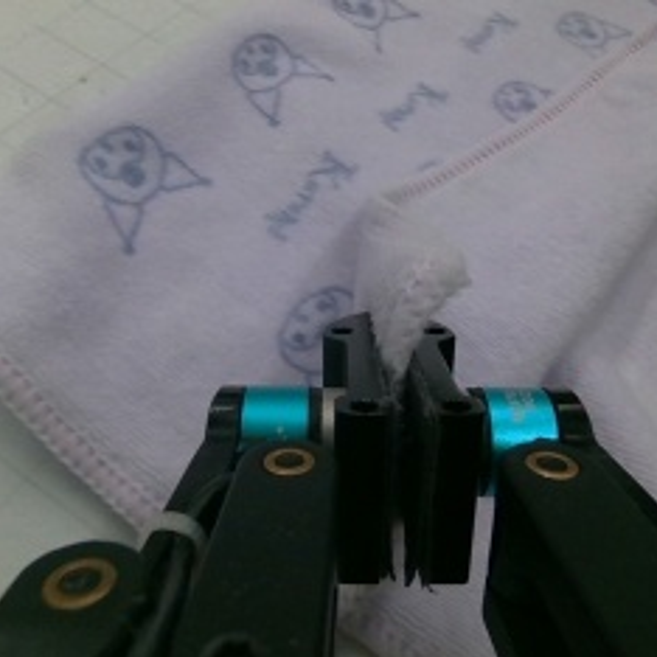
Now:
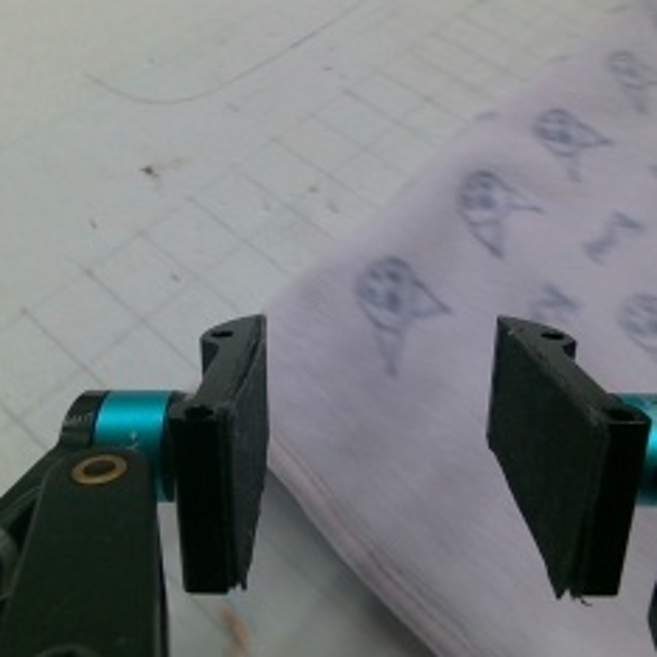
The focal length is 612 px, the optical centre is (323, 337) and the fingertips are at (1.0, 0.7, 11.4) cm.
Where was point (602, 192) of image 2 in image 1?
[404, 63]
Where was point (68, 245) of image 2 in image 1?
out of view
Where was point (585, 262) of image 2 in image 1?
[376, 130]
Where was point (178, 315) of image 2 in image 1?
out of view
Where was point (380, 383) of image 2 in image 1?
[109, 260]
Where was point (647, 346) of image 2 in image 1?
[435, 212]
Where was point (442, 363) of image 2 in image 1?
[194, 238]
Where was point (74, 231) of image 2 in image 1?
out of view
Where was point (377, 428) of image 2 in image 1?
[102, 307]
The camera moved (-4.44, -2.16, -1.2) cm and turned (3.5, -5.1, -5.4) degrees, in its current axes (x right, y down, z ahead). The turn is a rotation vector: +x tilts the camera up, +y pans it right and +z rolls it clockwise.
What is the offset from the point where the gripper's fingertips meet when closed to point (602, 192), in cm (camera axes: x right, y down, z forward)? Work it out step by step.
Match in image 1: (404, 63)
Lens distortion: small
Without the rotation = (404, 63) rotated by (-3.5, 5.1, 5.4) degrees = (481, 114)
Shift in x = 481 − 602 = -121 px
Pixels from centre = 481 − 323 = 158 px
Depth = (focal length × move right − pixels from centre × move ahead) ÷ shift = (612 × (-4.44) − 158 × (-1.2)) ÷ (-121) = (-2717.28 − (-189.6)) ÷ (-121) = -2527.68 ÷ (-121) = 20.9 cm
Right of the camera = (x − centre x) × depth ÷ focal length = (602 − 323) × 20.9 ÷ 612 = 9.5 cm
Down from the camera = (y − centre y) × depth ÷ focal length = (192 − 337) × 20.9 ÷ 612 = -5.0 cm
Offset = (right, down, depth) − fingertips = (9.5, -5.0, 20.9) − (1.0, 0.7, 11.4) = (8.5, -5.7, 9.5) cm
If I closed now, would that point be between the fingertips? no
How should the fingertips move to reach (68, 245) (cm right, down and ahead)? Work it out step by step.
Match in image 1: out of view, so can't triangulate
Depth by eye ≈ 17.4 cm
Right of the camera = (x − centre x) × depth ÷ focal length = (68 − 323) × 17.4 ÷ 612 = -7.2 cm
Down from the camera = (y − centre y) × depth ÷ focal length = (245 − 337) × 17.4 ÷ 612 = -2.6 cm
Offset = (right, down, depth) − fingertips = (-7.2, -2.6, 17.4) − (1.0, 0.7, 11.4) = (-8.2, -3.3, 6.0) cm
If I closed now, would that point be between the fingertips? no
